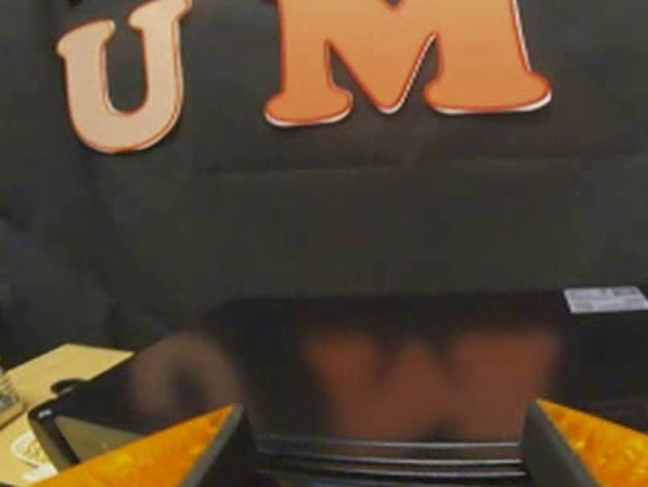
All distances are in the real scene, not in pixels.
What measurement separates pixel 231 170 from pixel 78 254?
37.3 cm

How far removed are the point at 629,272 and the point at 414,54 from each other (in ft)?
1.468

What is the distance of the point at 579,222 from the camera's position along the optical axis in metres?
0.637

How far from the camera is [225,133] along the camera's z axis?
0.766 metres

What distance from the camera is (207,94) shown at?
762 mm

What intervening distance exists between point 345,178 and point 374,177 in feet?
0.135

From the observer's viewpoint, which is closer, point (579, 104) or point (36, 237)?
point (579, 104)

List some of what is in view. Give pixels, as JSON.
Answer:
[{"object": "glossy black toaster oven", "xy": [454, 387]}]

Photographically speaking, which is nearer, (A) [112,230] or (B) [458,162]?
(B) [458,162]

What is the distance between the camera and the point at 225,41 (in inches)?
28.99

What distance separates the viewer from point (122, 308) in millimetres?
896

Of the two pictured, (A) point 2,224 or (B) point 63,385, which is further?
(A) point 2,224

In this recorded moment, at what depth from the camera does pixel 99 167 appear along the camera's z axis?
853mm

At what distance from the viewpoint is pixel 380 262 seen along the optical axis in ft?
2.406

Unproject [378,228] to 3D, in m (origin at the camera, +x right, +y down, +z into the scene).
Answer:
(0.075, -0.023, 0.724)

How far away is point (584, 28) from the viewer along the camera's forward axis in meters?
0.581

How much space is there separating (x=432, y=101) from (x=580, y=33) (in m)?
0.231

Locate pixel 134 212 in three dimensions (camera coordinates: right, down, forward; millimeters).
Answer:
(-318, -57, 847)
